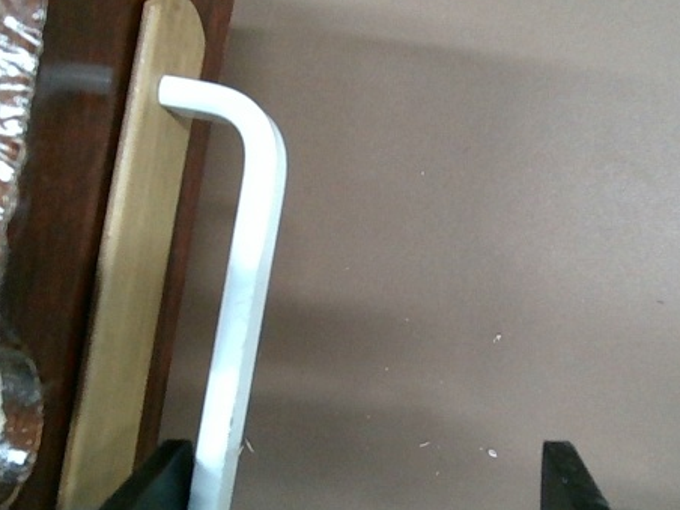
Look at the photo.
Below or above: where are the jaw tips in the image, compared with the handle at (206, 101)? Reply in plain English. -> In the image, the jaw tips are below the handle at (206, 101).
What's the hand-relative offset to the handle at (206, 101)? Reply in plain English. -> From the current fingertip position, the handle at (206, 101) is reached by moving 3.6 centimetres to the left, 9.9 centimetres up and 2.0 centimetres back.
